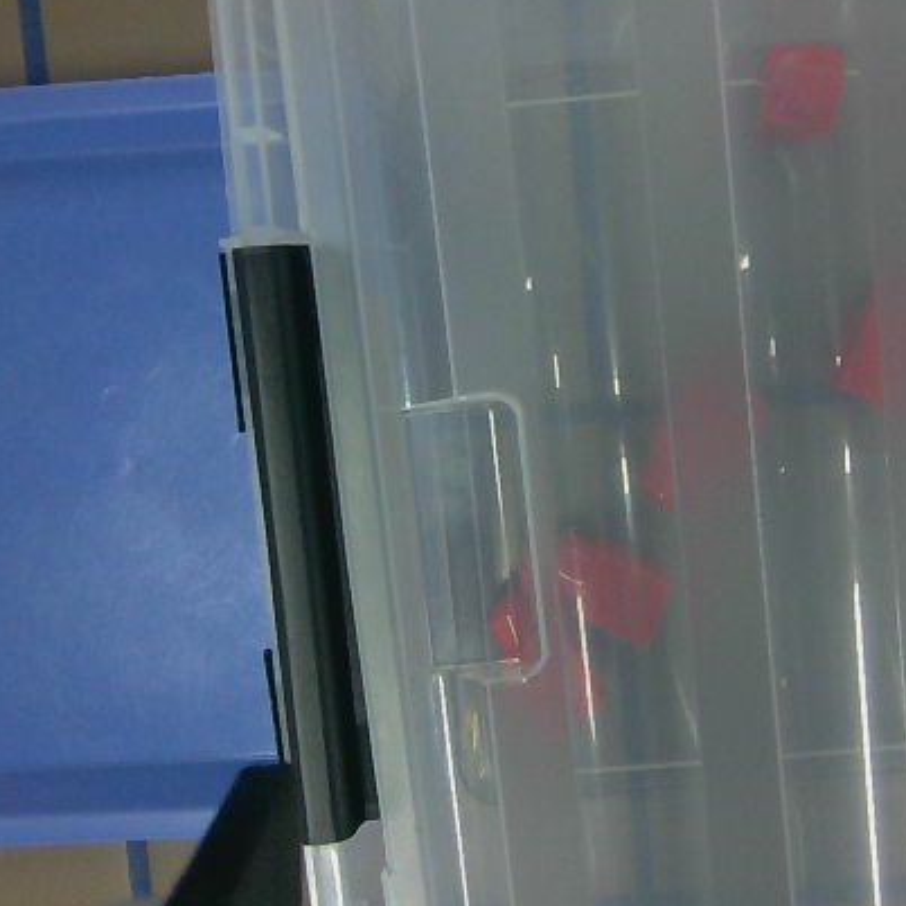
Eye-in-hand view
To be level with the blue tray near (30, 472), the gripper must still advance 31.8 centimetres.
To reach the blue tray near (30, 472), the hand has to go left.
